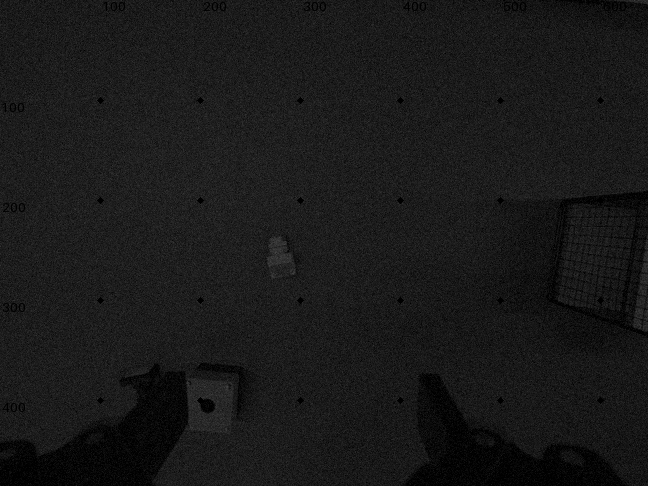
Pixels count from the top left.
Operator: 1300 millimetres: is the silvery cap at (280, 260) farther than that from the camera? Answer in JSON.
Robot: {"answer": false}
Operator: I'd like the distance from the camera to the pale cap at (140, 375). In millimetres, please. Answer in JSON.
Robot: {"answer_mm": 595}
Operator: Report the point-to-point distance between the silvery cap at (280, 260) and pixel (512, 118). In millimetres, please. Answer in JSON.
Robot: {"answer_mm": 407}
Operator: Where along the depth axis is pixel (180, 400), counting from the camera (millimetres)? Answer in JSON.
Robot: {"answer_mm": 146}
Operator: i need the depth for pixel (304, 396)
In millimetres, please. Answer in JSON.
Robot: {"answer_mm": 622}
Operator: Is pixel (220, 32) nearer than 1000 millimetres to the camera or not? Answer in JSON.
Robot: {"answer": true}
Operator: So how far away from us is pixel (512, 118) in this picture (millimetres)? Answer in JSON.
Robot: {"answer_mm": 587}
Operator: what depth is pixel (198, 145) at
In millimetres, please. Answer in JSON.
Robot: {"answer_mm": 596}
